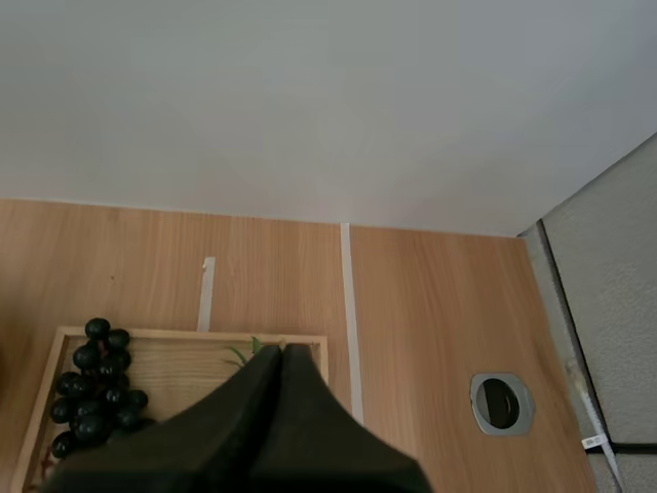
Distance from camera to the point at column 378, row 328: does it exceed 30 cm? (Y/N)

Y

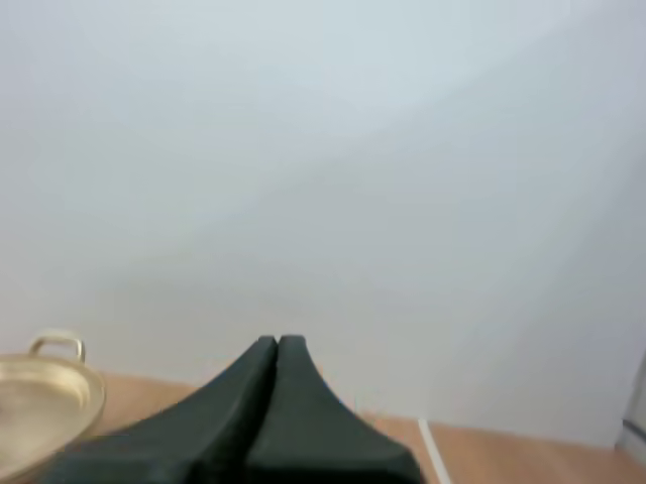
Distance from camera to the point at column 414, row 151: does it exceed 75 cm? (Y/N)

N

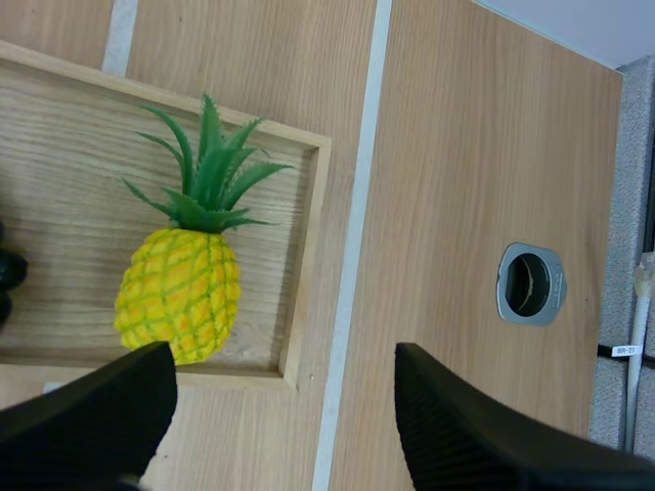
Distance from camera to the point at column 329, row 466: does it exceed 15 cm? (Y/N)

Y

